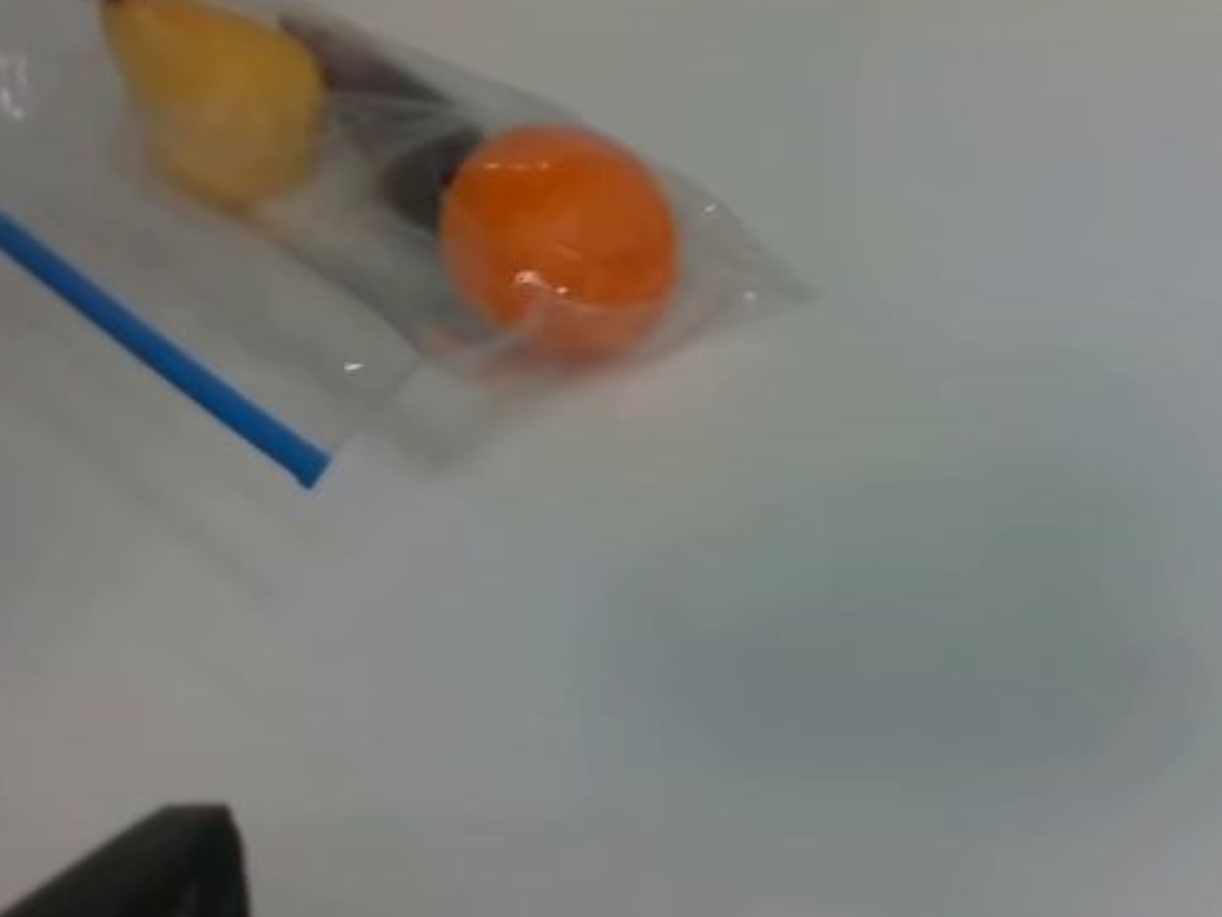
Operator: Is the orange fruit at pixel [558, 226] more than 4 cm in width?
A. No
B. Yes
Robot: B
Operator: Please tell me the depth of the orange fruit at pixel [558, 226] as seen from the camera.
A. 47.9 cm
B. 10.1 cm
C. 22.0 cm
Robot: A
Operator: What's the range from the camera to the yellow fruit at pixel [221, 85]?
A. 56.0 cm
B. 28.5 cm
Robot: A
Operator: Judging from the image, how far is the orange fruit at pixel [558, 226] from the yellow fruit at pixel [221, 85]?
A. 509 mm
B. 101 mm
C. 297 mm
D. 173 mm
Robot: D
